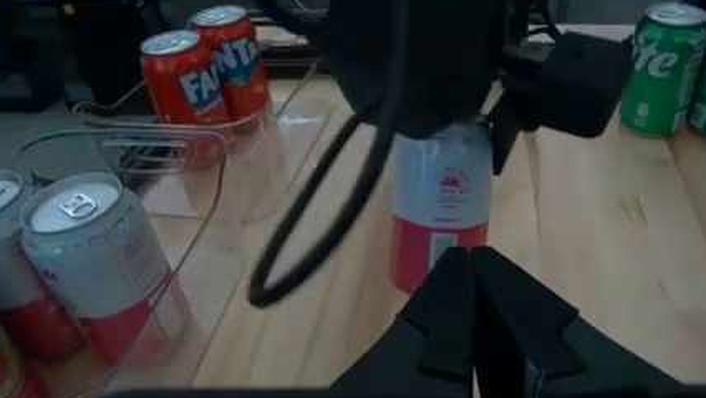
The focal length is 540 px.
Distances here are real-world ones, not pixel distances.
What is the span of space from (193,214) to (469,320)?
18.38 inches

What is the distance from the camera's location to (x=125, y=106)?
0.535 m

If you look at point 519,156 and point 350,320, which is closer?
point 350,320

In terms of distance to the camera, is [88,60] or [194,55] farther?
[88,60]

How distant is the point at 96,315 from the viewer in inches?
13.37

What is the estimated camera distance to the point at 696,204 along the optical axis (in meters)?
0.441

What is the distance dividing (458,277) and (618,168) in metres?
0.473

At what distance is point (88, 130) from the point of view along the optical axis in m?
0.452

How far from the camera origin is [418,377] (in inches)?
2.33

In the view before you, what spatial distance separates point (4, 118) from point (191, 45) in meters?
2.577

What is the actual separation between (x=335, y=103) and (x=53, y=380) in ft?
1.307

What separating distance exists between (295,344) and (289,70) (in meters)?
0.438

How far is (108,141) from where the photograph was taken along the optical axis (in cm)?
45.2

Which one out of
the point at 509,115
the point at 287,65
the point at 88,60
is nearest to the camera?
the point at 509,115

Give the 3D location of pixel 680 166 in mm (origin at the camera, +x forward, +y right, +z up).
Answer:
(485, 316, 31)

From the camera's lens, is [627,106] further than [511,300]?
Yes

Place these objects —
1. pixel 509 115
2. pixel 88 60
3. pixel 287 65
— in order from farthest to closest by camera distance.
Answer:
pixel 88 60 → pixel 287 65 → pixel 509 115

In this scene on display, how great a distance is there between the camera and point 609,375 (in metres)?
0.056

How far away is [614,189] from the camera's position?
47.0 cm

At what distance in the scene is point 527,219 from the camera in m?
0.455

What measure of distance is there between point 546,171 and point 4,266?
43.0 cm

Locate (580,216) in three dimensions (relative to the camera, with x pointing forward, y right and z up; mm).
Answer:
(448, 198, -15)

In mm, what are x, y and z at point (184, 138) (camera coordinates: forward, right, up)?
(436, -130, 48)
